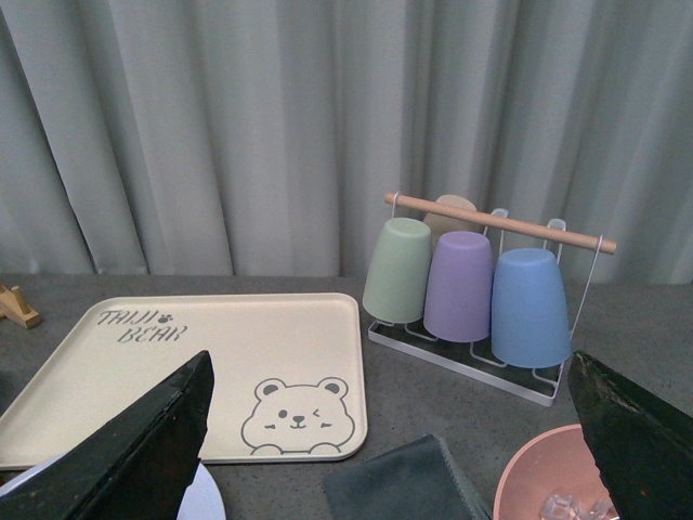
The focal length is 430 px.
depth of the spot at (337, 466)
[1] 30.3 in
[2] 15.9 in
[2] 15.9 in
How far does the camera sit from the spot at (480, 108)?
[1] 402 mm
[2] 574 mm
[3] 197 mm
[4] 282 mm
[2] 574 mm
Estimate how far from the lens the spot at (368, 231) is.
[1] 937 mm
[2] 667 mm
[2] 667 mm
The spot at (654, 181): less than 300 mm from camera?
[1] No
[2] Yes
[1] No
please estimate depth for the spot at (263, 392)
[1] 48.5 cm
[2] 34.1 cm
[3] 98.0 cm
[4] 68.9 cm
[1] 48.5 cm
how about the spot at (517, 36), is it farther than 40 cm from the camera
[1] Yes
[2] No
[1] Yes
